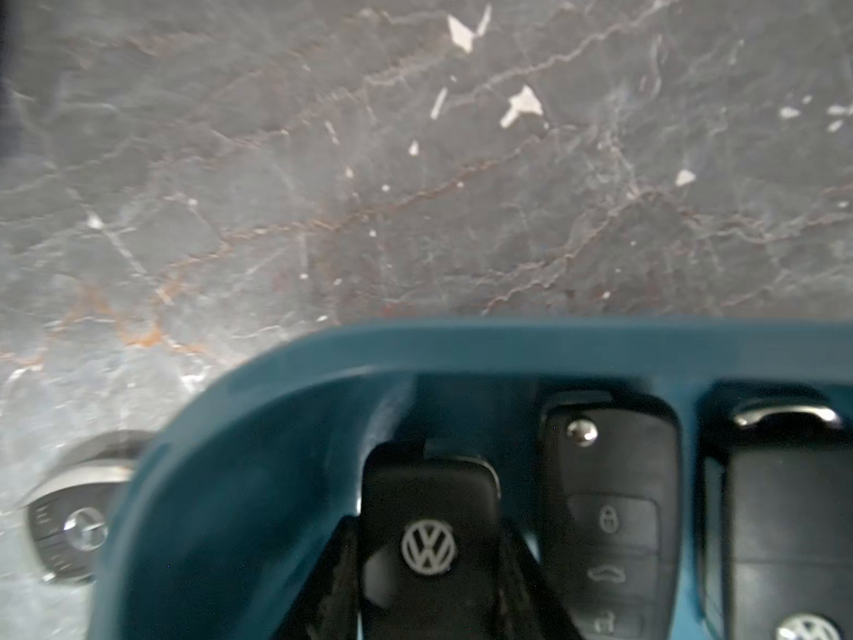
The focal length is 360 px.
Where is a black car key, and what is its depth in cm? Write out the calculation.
Location: (609, 527)
Endpoints: (540, 525), (680, 529)
Size in the image = sqrt((680 - 540)^2 + (529 - 525)^2) = 140 px
Actual size ≈ 3.3 cm
Distance = focal length * actual size / size in the image = 360 * 3.3 / 140 = 8.5 cm
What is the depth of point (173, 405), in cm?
12.3
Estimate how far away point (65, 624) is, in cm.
14.2
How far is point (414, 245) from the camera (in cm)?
10.6
